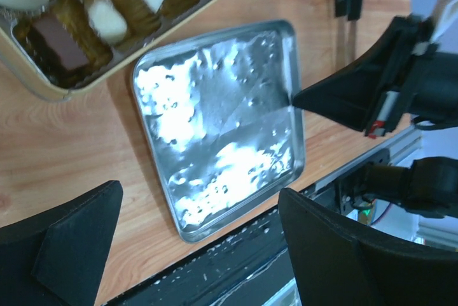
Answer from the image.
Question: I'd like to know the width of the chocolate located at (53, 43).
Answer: Around 0.9 inches

